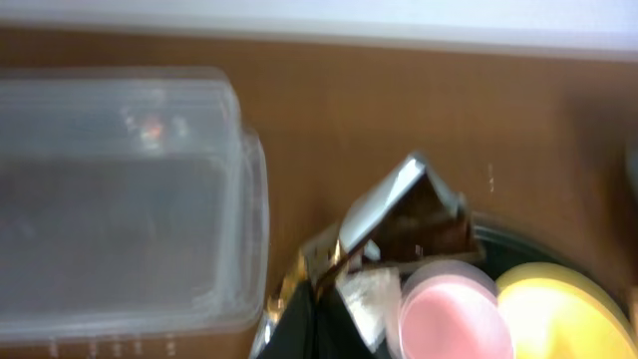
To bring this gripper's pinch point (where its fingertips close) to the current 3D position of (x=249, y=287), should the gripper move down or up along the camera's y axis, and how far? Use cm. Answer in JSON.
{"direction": "down", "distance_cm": 6.4}

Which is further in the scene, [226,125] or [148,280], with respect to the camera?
[226,125]

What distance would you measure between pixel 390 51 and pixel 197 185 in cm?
28.1

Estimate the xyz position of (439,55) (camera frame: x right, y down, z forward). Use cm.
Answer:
(15.0, -15.8, 40.6)

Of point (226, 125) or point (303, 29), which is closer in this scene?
point (226, 125)

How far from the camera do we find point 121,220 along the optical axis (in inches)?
12.22

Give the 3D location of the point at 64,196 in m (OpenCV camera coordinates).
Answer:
(-0.253, 0.016, 0.317)

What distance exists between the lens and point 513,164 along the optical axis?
13.88 inches

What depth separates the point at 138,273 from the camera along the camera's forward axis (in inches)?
11.55

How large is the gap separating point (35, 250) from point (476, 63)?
0.516 m

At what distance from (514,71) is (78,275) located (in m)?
0.526

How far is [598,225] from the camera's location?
329 millimetres

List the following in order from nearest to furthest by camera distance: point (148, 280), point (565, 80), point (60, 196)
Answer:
point (148, 280) < point (60, 196) < point (565, 80)

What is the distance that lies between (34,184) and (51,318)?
0.436 feet

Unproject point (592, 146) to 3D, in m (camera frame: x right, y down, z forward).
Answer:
(0.310, -0.039, 0.364)

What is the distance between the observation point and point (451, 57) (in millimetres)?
406

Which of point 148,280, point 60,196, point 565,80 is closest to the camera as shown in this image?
point 148,280

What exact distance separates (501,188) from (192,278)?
32.2 cm

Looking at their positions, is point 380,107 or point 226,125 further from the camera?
point 380,107

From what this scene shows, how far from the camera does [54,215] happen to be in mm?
309

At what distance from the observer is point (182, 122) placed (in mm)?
344

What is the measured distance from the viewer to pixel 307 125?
362 mm

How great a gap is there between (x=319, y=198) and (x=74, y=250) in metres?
0.235

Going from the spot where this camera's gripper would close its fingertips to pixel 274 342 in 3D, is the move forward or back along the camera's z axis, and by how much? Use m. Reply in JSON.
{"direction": "back", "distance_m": 0.033}

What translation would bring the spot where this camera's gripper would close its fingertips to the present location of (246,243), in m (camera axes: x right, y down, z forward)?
(-0.069, 0.026, 0.211)

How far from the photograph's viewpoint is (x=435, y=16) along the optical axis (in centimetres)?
42.5

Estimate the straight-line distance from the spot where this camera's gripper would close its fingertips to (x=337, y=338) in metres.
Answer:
0.032
